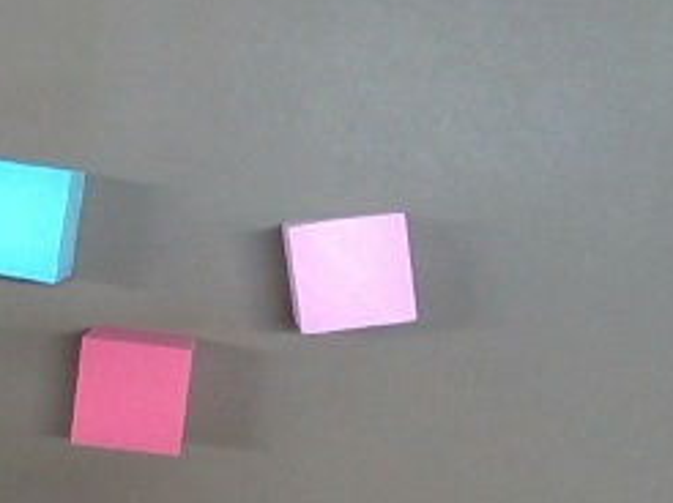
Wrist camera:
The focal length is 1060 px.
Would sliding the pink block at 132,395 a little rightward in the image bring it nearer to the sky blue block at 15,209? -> no
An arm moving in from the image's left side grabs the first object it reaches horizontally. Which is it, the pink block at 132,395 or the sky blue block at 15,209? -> the sky blue block
